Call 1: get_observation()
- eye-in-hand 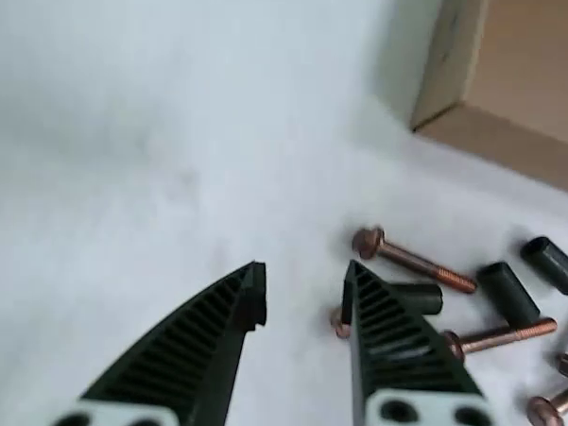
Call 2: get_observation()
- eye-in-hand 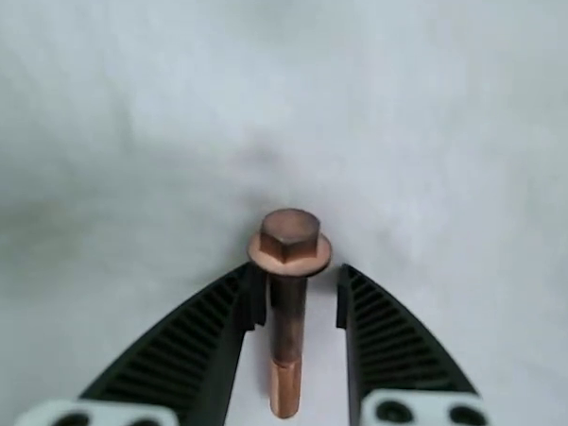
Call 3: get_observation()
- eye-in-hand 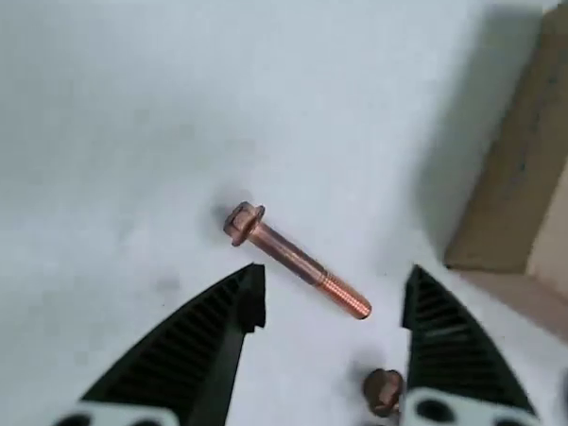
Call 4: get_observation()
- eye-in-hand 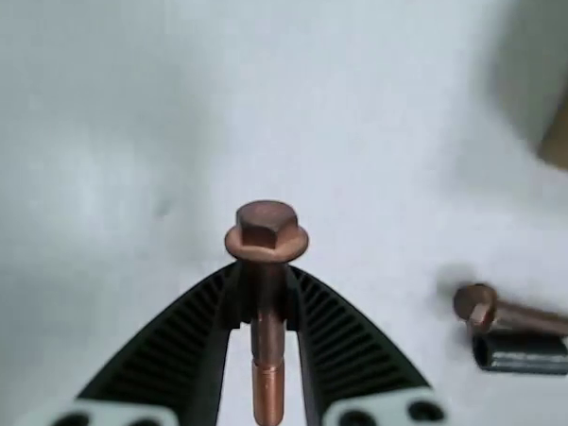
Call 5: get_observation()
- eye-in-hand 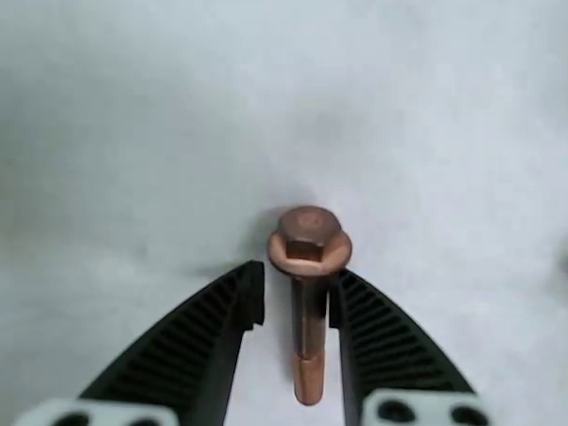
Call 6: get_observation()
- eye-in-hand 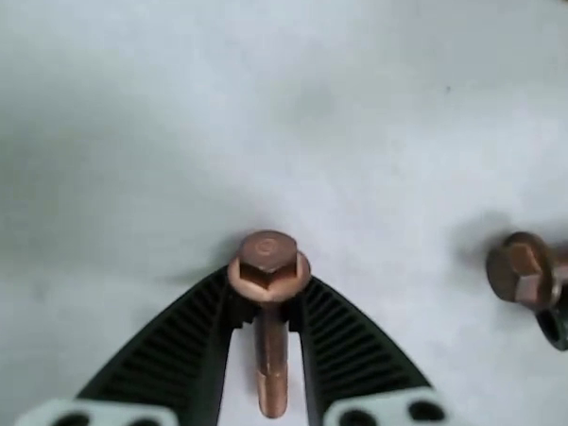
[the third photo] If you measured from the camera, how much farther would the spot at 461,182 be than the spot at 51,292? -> 3.9cm more distance.
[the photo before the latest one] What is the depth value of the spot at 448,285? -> Somewhere near 15.0cm.
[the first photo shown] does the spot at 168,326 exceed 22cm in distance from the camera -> No
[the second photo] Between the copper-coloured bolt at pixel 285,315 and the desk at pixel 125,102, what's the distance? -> It comes to 6.7cm.
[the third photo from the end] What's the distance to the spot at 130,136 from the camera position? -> The depth is 15.9cm.
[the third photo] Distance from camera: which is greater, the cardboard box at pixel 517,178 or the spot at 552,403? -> The spot at 552,403 is deeper.
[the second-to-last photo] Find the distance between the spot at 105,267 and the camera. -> Approximately 14.3cm.
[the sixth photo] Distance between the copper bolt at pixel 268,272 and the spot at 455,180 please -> Best guess: 5.1cm.
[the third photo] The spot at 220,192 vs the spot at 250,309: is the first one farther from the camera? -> Yes
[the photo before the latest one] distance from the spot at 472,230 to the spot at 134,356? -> ~10.7cm
